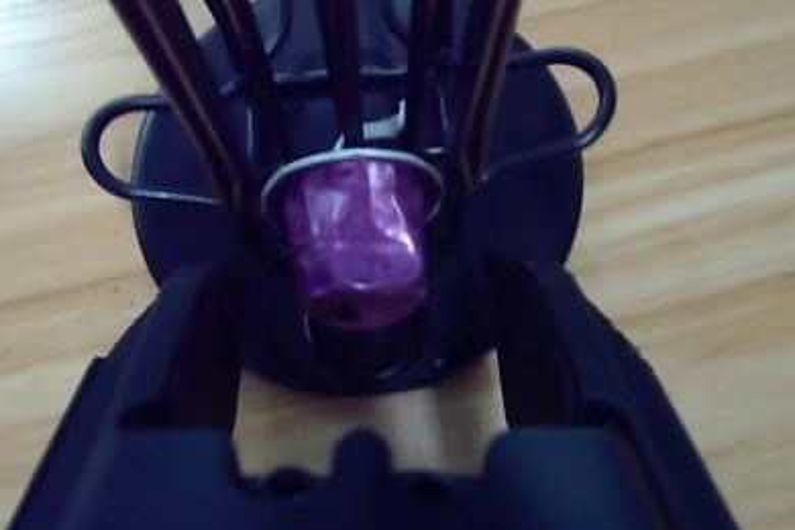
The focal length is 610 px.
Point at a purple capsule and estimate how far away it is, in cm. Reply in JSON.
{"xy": [361, 247], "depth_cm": 9.9}
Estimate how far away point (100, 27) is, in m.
0.17
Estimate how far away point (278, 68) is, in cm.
14.8
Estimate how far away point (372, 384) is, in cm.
13.8
